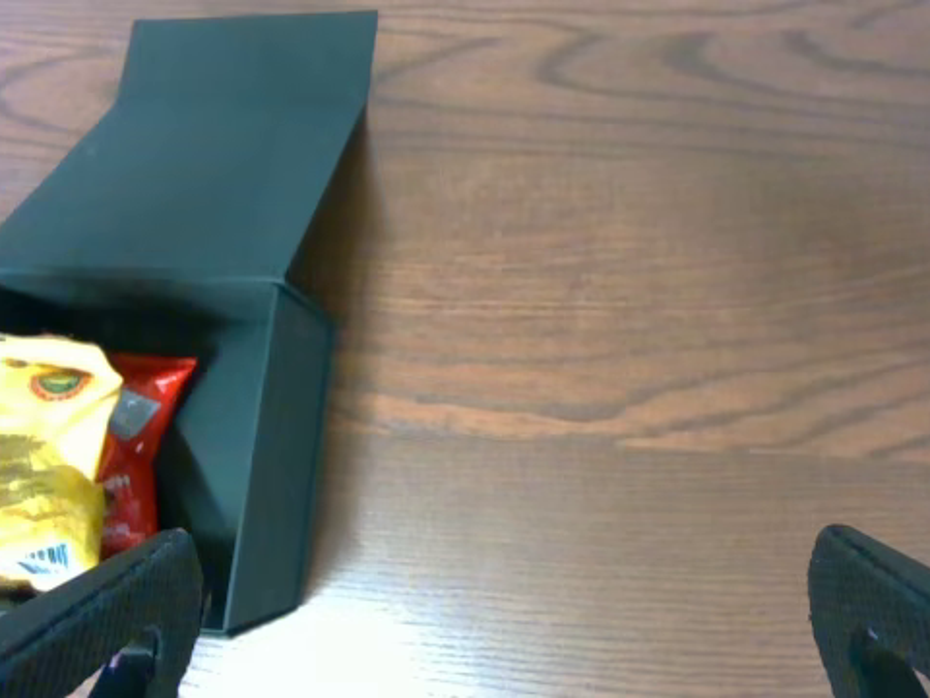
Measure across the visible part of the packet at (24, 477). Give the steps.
Physical size: about 12.7 cm
Opposite edges: (16, 580), (35, 339)
Size in pixels = sqrt((35 - 16)^2 + (580 - 339)^2) = 242 px
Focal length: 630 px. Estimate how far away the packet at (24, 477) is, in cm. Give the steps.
Depth = focal length * physical size / size in pixels = 630 * 12.7 / 242 = 33.1 cm
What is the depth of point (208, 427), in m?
0.406
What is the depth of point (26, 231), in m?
0.379
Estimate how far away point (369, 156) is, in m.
0.442
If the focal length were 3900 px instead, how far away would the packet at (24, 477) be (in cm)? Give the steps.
Depth = focal length * physical size / size in pixels = 3900 * 12.7 / 242 = 204.7 cm
